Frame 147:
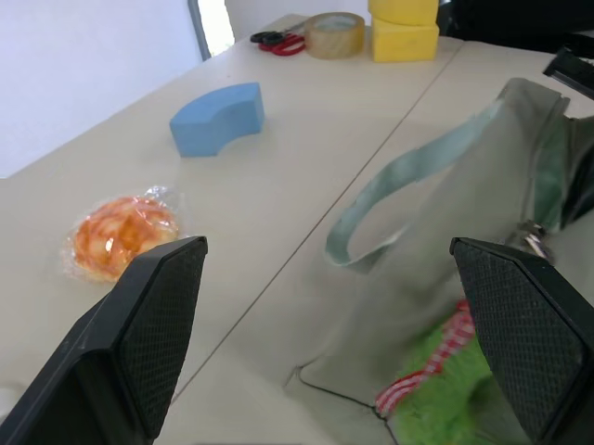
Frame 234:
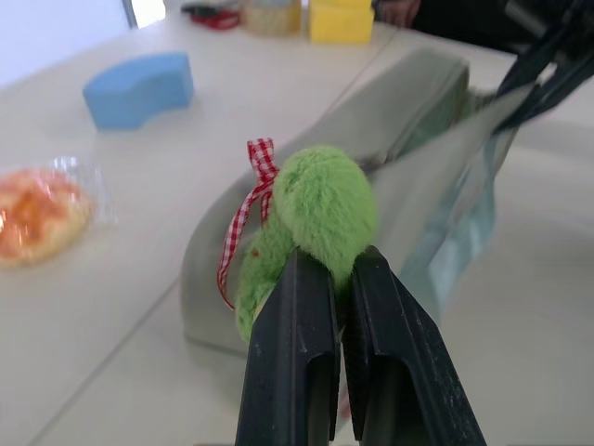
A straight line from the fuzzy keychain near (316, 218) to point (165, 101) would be 433 mm long.
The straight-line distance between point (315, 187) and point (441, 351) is 41 mm.
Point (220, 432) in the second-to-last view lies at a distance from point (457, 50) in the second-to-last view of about 682 mm.
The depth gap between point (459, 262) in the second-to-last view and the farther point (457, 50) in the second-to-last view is 538 mm.
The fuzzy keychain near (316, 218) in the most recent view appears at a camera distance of 78 mm.
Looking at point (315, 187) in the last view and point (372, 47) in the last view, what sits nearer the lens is point (315, 187) in the last view.
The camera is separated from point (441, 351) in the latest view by 63 mm.
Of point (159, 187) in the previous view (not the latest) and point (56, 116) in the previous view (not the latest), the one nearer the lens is point (159, 187) in the previous view (not the latest).
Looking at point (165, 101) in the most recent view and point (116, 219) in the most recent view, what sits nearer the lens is point (116, 219) in the most recent view.
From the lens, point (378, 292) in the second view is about 70 mm away.
